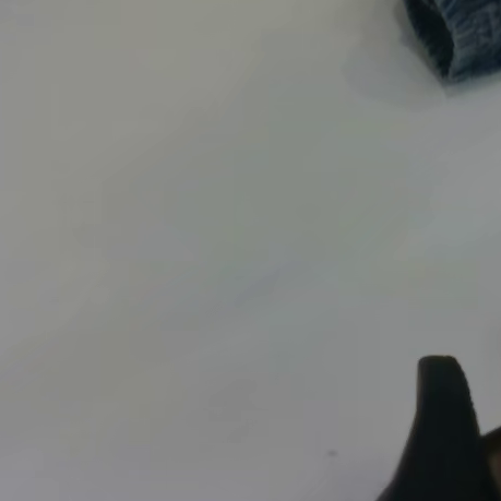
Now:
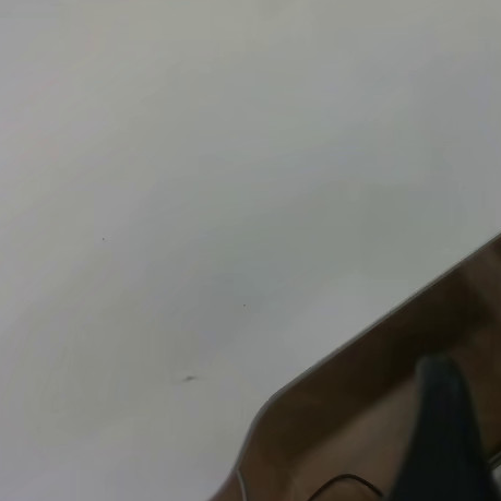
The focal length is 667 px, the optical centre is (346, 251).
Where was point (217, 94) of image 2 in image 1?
[377, 224]
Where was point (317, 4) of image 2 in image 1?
[468, 155]
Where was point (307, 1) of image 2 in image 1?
[460, 151]
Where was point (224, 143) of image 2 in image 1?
[379, 267]
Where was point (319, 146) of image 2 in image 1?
[459, 279]
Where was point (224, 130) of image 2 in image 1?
[380, 255]
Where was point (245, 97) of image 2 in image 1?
[400, 229]
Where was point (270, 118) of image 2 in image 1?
[419, 249]
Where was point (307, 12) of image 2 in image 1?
[459, 161]
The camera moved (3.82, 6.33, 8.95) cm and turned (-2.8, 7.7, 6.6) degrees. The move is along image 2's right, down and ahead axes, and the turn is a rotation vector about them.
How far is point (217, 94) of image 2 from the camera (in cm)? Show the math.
Same point in image 1: (377, 224)
Lens distortion: small
With the camera's turn undone = (377, 224) rotated by (2.8, -7.7, -6.6) degrees = (282, 193)
Shift in y = 193 - 94 = 99 px
Pixels from centre = 193 - 251 = -58 px
Depth = (focal length * move down - pixels from centre * move ahead) / shift = (667 * 6.33 - (-58) * 8.95) / 99 = (4222.11 - (-519.1)) / 99 = 4741.21 / 99 = 47.9 cm
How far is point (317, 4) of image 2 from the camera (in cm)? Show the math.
Same point in image 1: (468, 155)
Lens distortion: small
With the camera's turn undone = (468, 155) rotated by (2.8, -7.7, -6.6) degrees = (364, 115)
Shift in y = 115 - 4 = 111 px
Pixels from centre = 115 - 251 = -136 px
Depth = (focal length * move down - pixels from centre * move ahead) / shift = (667 * 6.33 - (-136) * 8.95) / 111 = (4222.11 - (-1217.2)) / 111 = 5439.31 / 111 = 49.0 cm
